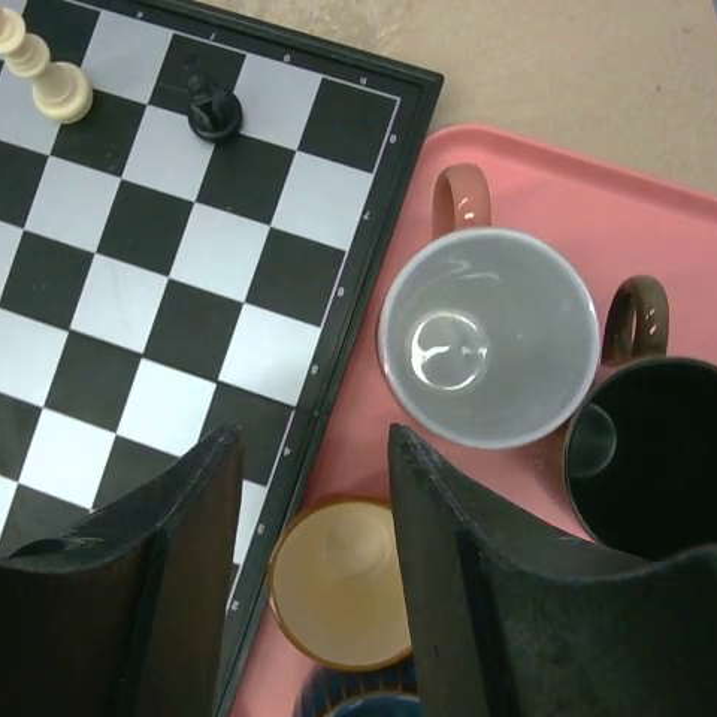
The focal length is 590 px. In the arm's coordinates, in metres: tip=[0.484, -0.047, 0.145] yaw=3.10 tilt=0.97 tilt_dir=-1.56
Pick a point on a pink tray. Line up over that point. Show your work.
Pink tray: at (681, 254)
Going straight down, the gripper lands at: (338, 430)
Gap right in the picture ≈ 0.155 m
Gap up in the picture ≈ 0.079 m
Picture right, in the arm's axes = (cos(yaw), sin(yaw)) = (cos(3.10), sin(3.10)) = (-0.999, 0.042)
Picture up, in the arm's axes = (-sin(yaw), cos(yaw)) = (-0.042, -0.999)
Move = gap right * picture right + gap up * picture up = 0.155 * (-0.999, 0.042) + 0.079 * (-0.042, -0.999) = (-0.158, -0.072) m
Goal = tip + move = (0.484, -0.047) + (-0.158, -0.072) = (0.326, -0.119) m
Distance to move = sqrt((-0.158)^2 + (-0.072)^2) = 0.174 m
Already lined up (within 0.02 m)? 0.174 >= 0.02, so no
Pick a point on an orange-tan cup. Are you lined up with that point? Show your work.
Orange-tan cup: at (341, 584)
Going straight down, the gripper lands at: (338, 430)
Gap right in the picture ≈ 0.003 m
Gap up in the picture ≈ -0.056 m
Picture right, in the arm's axes = (cos(yaw), sin(yaw)) = (cos(3.10), sin(3.10)) = (-0.999, 0.042)
Picture up, in the arm's axes = (-sin(yaw), cos(yaw)) = (-0.042, -0.999)
Move = gap right * picture right + gap up * picture up = 0.003 * (-0.999, 0.042) + (-0.056) * (-0.042, -0.999) = (-0.001, 0.056) m
Goal = tip + move = (0.484, -0.047) + (-0.001, 0.056) = (0.483, 0.009) m
Distance to move = sqrt((-0.001)^2 + 0.056^2) = 0.056 m
Lined up (within 0.02 m)? 0.056 >= 0.02, so no
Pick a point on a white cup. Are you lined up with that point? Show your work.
White cup: at (490, 357)
Going straight down, the gripper lands at: (338, 430)
Gap right in the picture ≈ 0.066 m
Gap up in the picture ≈ 0.031 m
Picture right, in the arm's axes = (cos(yaw), sin(yaw)) = (cos(3.10), sin(3.10)) = (-0.999, 0.042)
Picture up, in the arm's axes = (-sin(yaw), cos(yaw)) = (-0.042, -0.999)
Move = gap right * picture right + gap up * picture up = 0.066 * (-0.999, 0.042) + 0.031 * (-0.042, -0.999) = (-0.067, -0.028) m
Goal = tip + move = (0.484, -0.047) + (-0.067, -0.028) = (0.417, -0.075) m
Distance to move = sqrt((-0.067)^2 + (-0.028)^2) = 0.073 m
Lined up (within 0.02 m)? 0.073 >= 0.02, so no
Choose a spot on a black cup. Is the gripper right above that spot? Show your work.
Black cup: at (674, 456)
Going straight down, the gripper lands at: (338, 430)
Gap right in the picture ≈ 0.130 m
Gap up in the picture ≈ -0.010 m
Picture right, in the arm's axes = (cos(yaw), sin(yaw)) = (cos(3.10), sin(3.10)) = (-0.999, 0.042)
Picture up, in the arm's axes = (-sin(yaw), cos(yaw)) = (-0.042, -0.999)
Move = gap right * picture right + gap up * picture up = 0.130 * (-0.999, 0.042) + (-0.010) * (-0.042, -0.999) = (-0.129, 0.015) m
Goal = tip + move = (0.484, -0.047) + (-0.129, 0.015) = (0.355, -0.032) m
Distance to move = sqrt((-0.129)^2 + 0.015^2) = 0.130 m
Lined up (within 0.02 m)? 0.130 >= 0.02, so no
